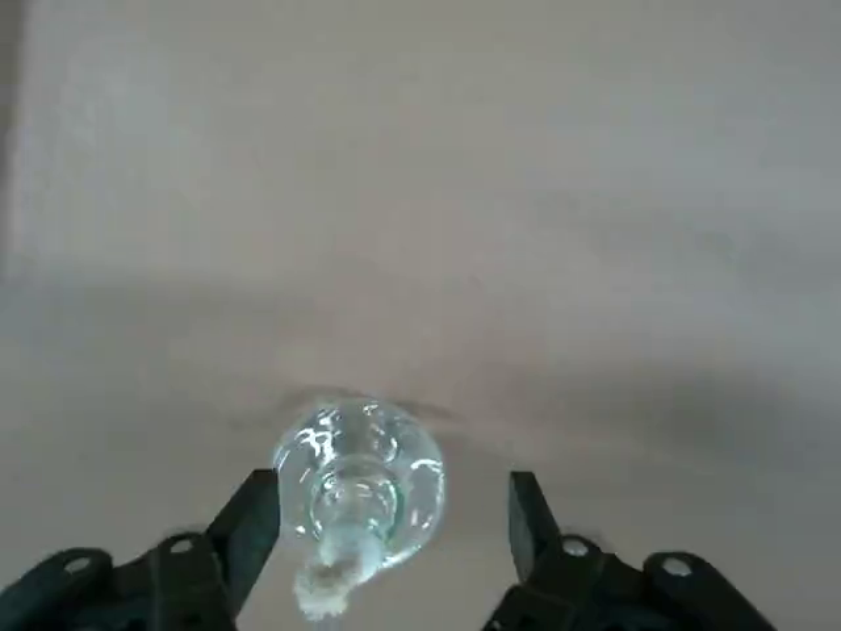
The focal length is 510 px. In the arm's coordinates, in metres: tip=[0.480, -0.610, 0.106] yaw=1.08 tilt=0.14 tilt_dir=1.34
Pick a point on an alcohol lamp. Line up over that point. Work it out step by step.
Alcohol lamp: at (358, 489)
Going straight down, the gripper lands at: (383, 412)
Offset right in the image ~ -0.012 m
Offset up in the image ~ -0.020 m
Image right, in the arm's axes = (cos(yaw), sin(yaw)) = (cos(1.08), sin(1.08)) = (0.471, 0.882)
Image up, in the arm's axes = (-sin(yaw), cos(yaw)) = (-0.882, 0.471)
Move = offset right * image right + offset up * image up = -0.012 * (0.471, 0.882) + (-0.020) * (-0.882, 0.471) = (0.012, -0.020) m
Target = tip + move = (0.480, -0.610) + (0.012, -0.020) = (0.492, -0.630) m
Distance to move = sqrt(0.012**2 + (-0.020)**2) = 0.023 m
Lined up before moving (within 0.02 m)? 0.023 >= 0.02, so no
